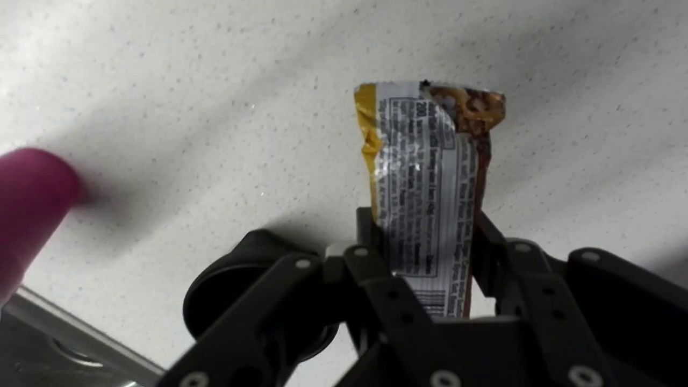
Prompt: In this picture, how far from the camera is the bowl @ <220, 296> (cm)? Round it.
Response: 31

Prompt: How far from the camera would you say the pack @ <424, 177> is (cm)? Round it.
Response: 14

Prompt: Figure out whether the surface at <570, 316> or the surface at <112, 272> is nearer the camera.
Response: surface at <570, 316>

Prompt: is the surface at <156, 262> further away than 50 cm from cam
Response: no

